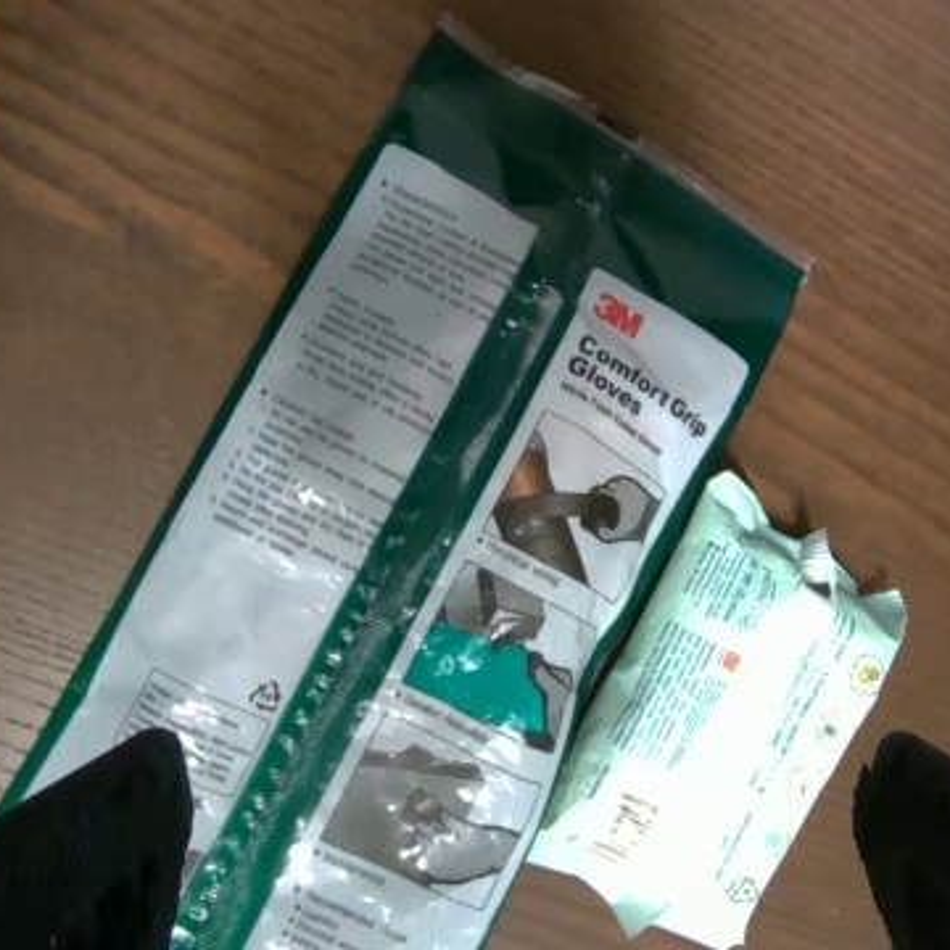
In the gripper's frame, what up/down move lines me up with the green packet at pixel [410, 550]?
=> Down by 2.0 inches
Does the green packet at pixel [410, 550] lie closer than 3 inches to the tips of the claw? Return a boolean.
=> False
